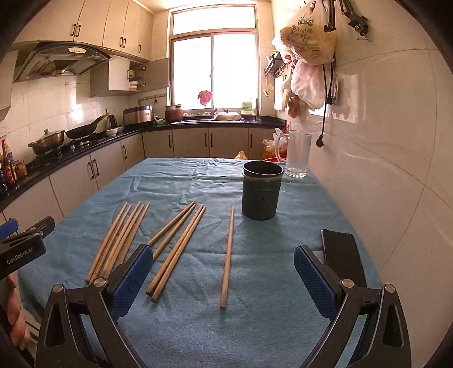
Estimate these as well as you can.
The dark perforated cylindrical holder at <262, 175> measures 7.1 centimeters across.
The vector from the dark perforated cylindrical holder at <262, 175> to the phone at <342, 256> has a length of 20.1 centimeters.
